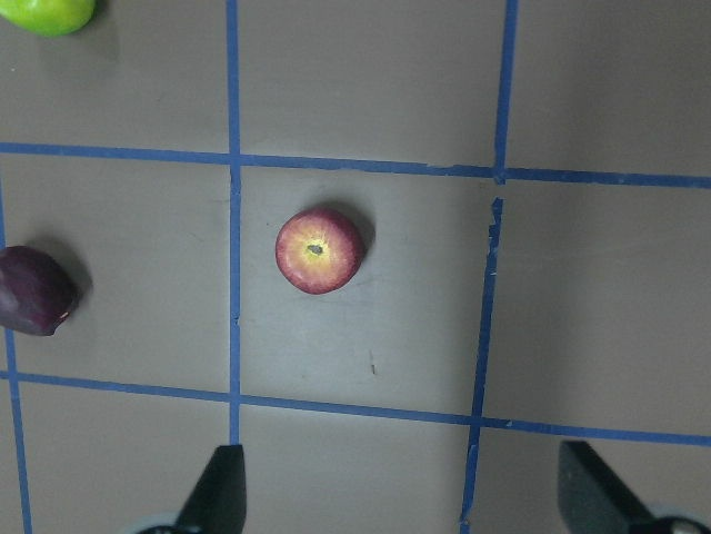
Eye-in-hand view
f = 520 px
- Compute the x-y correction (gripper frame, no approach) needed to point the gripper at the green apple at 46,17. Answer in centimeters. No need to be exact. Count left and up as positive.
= 23, 21
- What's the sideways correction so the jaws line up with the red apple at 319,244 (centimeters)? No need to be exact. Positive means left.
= 4
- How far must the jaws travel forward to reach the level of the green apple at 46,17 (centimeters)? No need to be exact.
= 22
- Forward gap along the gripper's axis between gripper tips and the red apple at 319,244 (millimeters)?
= 214
